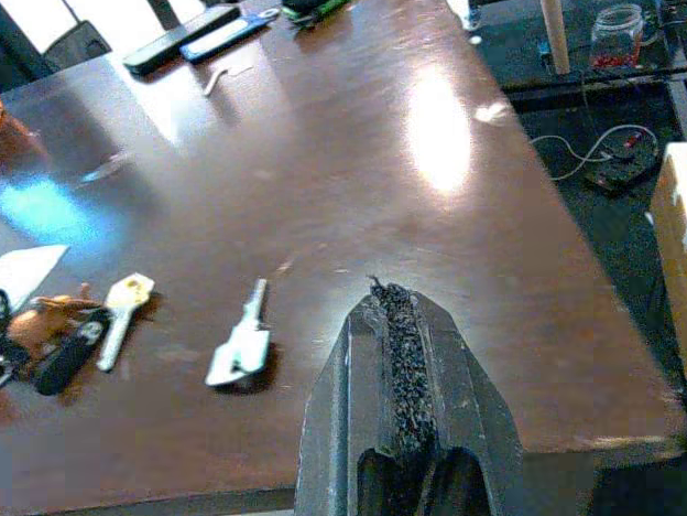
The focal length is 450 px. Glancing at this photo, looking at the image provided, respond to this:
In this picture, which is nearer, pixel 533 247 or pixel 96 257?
pixel 533 247

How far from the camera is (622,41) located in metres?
1.190

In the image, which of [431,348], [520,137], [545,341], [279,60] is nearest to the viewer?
[431,348]

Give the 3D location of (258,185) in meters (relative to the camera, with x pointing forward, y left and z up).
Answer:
(0.275, 0.052, 0.044)

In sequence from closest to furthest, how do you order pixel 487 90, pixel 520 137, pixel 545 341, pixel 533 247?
pixel 545 341 < pixel 533 247 < pixel 520 137 < pixel 487 90

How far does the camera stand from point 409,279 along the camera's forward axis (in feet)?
0.591

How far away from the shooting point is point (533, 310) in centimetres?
15.3

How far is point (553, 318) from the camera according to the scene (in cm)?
14.9

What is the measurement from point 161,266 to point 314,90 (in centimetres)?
18.4

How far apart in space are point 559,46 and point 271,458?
145.6 cm

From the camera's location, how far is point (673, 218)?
707 mm

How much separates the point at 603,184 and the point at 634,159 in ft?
0.310

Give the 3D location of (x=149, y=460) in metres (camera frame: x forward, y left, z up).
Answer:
(0.164, 0.070, -0.073)

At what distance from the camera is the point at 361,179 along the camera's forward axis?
242mm

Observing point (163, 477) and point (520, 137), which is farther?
point (520, 137)

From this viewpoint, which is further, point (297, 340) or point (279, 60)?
point (279, 60)

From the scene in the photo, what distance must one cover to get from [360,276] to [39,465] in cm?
14.6

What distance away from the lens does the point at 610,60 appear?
4.065 feet

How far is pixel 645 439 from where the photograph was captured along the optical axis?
11.9 cm

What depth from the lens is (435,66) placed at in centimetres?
30.7

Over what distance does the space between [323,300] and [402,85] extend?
0.604 feet

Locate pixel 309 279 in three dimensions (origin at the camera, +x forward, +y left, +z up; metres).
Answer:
(0.201, 0.015, -0.010)

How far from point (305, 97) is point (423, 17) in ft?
0.433
